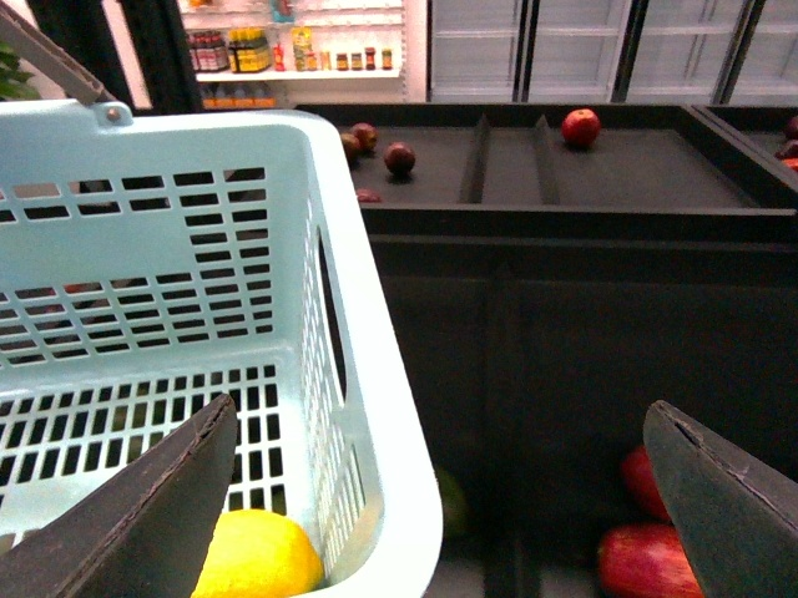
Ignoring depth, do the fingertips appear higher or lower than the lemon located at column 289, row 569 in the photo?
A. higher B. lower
A. higher

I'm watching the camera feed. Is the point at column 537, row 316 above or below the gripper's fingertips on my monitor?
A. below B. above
B. above

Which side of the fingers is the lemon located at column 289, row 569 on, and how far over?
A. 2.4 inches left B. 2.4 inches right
A. 2.4 inches left

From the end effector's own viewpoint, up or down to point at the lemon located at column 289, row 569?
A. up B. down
B. down

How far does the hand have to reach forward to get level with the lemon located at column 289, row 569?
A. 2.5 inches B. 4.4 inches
A. 2.5 inches

